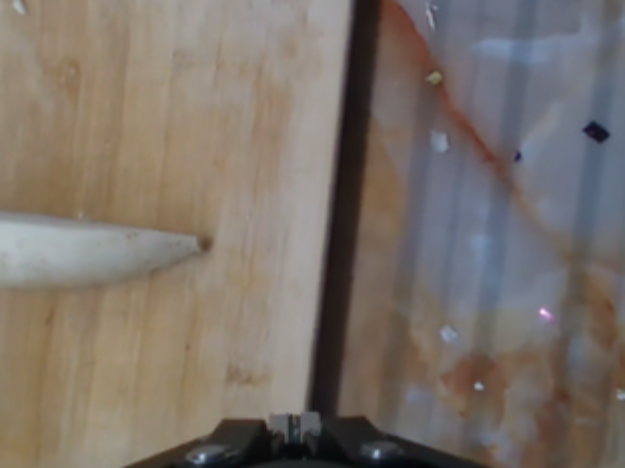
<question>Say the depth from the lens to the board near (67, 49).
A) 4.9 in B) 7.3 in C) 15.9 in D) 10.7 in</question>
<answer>C</answer>
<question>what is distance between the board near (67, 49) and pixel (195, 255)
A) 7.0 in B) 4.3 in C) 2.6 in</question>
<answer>B</answer>
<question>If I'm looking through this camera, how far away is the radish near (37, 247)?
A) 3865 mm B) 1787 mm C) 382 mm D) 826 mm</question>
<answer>C</answer>
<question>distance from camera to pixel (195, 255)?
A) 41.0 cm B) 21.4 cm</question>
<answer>A</answer>
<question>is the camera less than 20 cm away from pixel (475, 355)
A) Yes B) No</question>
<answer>B</answer>
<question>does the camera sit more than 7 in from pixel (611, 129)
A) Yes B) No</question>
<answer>A</answer>
